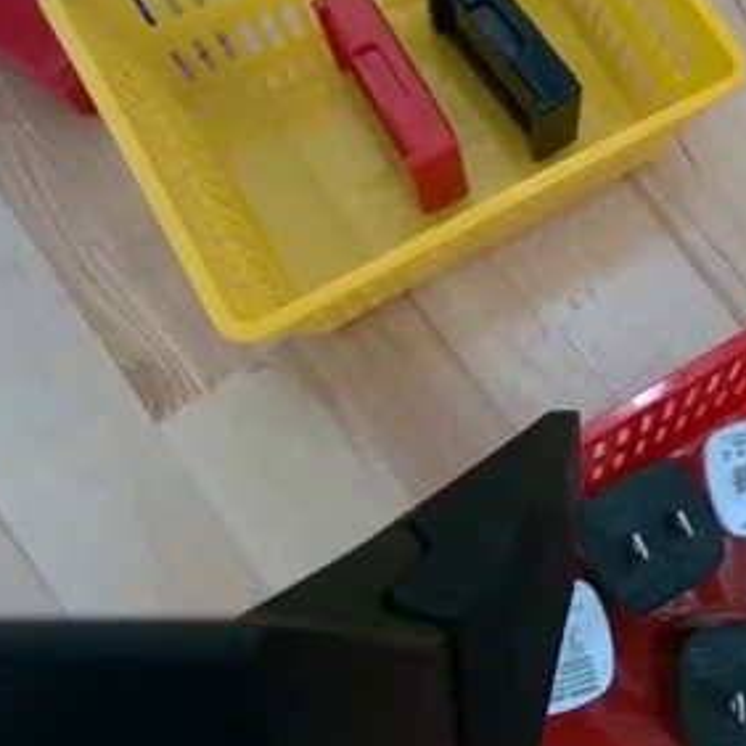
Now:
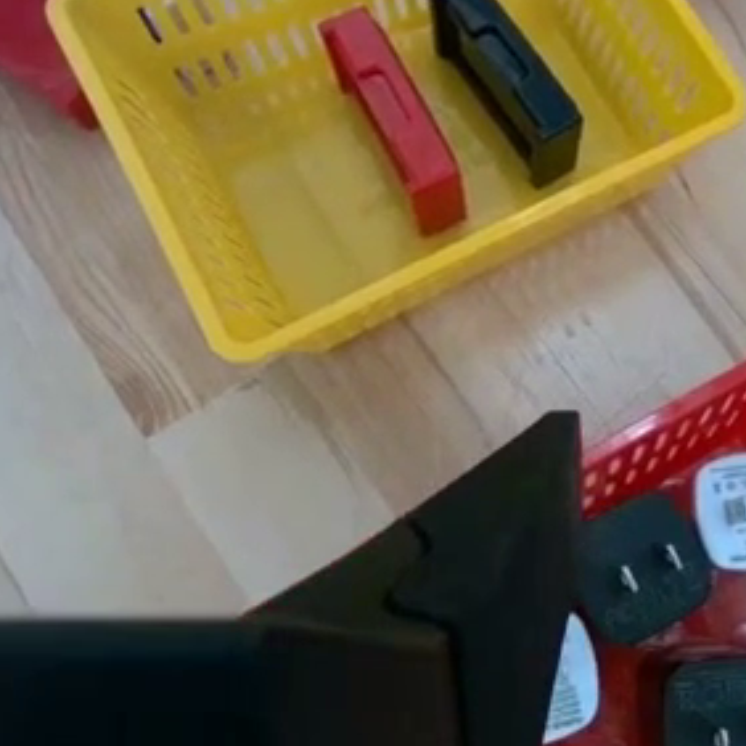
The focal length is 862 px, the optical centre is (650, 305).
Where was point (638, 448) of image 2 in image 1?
[646, 417]
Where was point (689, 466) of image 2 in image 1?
[698, 435]
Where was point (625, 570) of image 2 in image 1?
[636, 538]
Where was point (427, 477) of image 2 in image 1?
[436, 453]
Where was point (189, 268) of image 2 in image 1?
[189, 249]
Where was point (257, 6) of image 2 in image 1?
out of view
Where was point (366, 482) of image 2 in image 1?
[376, 460]
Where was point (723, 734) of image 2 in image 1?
[739, 698]
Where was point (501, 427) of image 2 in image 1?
[509, 400]
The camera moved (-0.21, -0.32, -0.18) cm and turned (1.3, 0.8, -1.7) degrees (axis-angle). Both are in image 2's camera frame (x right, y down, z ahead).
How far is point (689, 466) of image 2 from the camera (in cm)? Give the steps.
In image 1: (698, 435)
Lens distortion: small
With the camera's turn undone = (698, 435) rotated by (-1.3, -0.8, 1.7) degrees = (682, 456)
Disparity in y = 456 - 466 = -10 px
Pixels from centre = 456 - 305 = 151 px
Depth = (focal length * move down - pixels from centre * move ahead) / disparity = (862 * (-0.32) - 151 * (-0.18)) / (-10) = (-275.84 - (-27.18)) / (-10) = -248.66 / (-10) = 24.9 cm
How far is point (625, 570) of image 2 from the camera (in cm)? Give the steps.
In image 1: (636, 538)
Lens distortion: small
With the camera's turn undone = (636, 538) rotated by (-1.3, -0.8, 1.7) degrees = (617, 559)
Disparity in y = 559 - 570 = -11 px
Pixels from centre = 559 - 305 = 254 px
Depth = (focal length * move down - pixels from centre * move ahead) / disparity = (862 * (-0.32) - 254 * (-0.18)) / (-11) = (-275.84 - (-45.72)) / (-11) = -230.12 / (-11) = 20.9 cm
